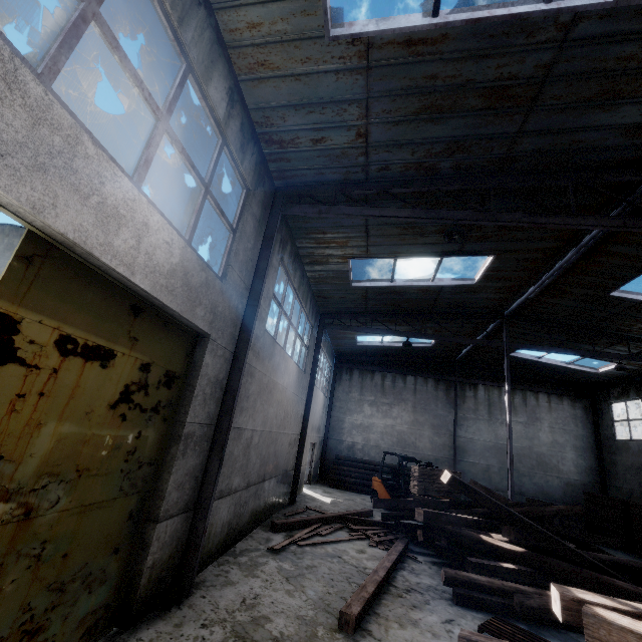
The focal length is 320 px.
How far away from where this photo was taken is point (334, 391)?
21.7 meters

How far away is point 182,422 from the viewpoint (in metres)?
4.83

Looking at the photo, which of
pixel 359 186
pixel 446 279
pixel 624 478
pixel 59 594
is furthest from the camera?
pixel 624 478

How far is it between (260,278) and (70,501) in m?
4.59

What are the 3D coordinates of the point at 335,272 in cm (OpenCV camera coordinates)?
(51, -170, 1123)

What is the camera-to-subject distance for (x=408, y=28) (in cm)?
450

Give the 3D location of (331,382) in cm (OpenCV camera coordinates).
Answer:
(71, 417, 2169)

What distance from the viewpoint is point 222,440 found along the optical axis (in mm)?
5680

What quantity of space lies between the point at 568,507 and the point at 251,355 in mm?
8968

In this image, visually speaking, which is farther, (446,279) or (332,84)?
(446,279)

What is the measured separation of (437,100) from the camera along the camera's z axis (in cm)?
546

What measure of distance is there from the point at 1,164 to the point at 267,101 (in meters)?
4.56

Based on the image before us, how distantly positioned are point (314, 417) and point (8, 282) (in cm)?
1486

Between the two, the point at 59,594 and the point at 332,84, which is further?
the point at 332,84

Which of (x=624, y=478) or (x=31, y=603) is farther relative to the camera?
(x=624, y=478)

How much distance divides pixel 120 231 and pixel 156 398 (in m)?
2.32

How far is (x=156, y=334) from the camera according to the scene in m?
4.31

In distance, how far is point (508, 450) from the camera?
12.1 meters

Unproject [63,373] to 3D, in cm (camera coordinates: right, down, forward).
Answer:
(-246, 50, 307)

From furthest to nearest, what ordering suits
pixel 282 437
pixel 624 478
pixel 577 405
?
pixel 577 405
pixel 624 478
pixel 282 437

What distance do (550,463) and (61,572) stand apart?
75.2 ft

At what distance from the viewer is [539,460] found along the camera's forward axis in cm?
1878

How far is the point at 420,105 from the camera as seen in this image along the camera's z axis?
18.2 feet
